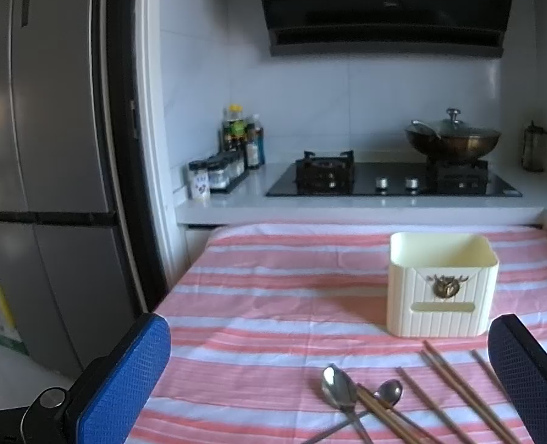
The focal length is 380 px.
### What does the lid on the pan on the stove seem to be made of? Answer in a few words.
Glass, with a metal knob

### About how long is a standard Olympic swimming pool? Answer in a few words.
50 metres

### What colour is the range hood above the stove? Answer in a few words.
Black

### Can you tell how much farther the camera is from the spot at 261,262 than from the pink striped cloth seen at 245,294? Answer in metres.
0.120 metres

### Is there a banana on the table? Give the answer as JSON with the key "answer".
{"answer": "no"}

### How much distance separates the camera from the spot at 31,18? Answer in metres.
0.910 metres

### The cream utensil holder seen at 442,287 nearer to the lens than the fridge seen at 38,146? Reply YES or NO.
YES

